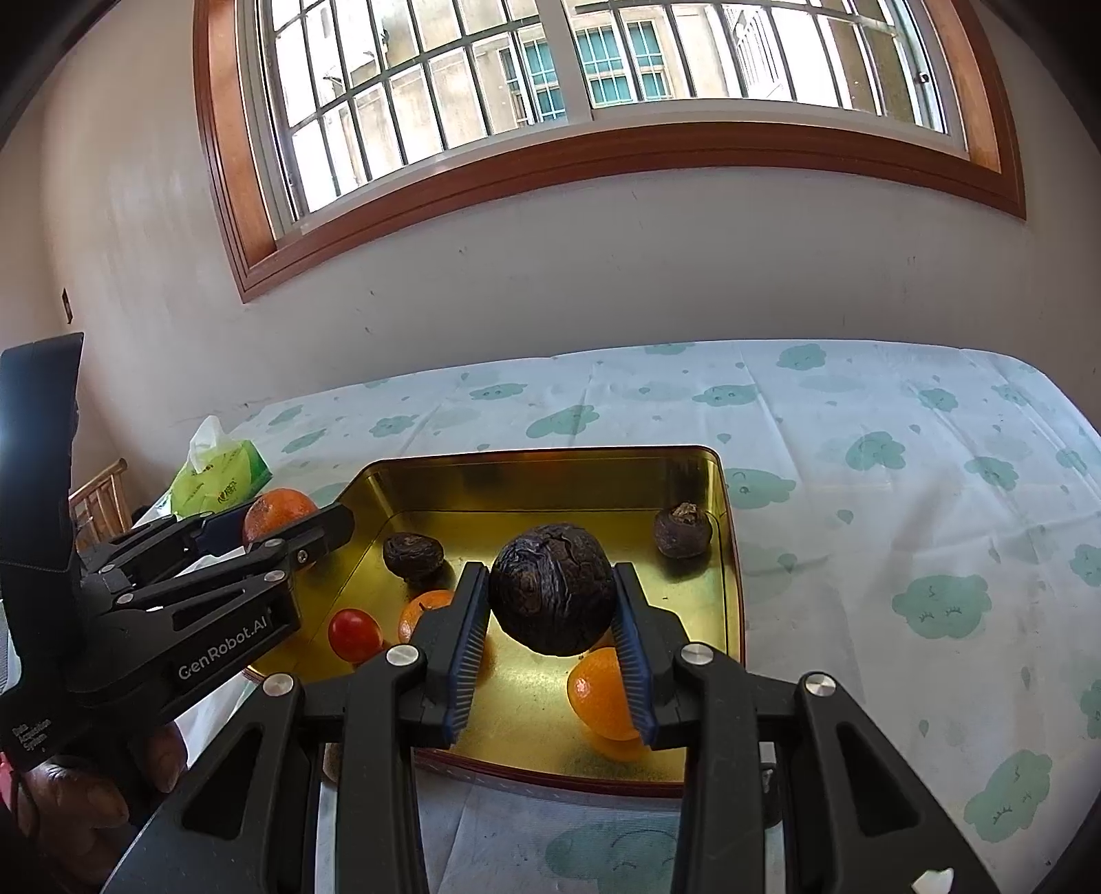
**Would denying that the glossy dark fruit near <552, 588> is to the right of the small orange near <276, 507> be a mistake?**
yes

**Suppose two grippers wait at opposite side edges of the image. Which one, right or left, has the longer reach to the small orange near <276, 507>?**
right

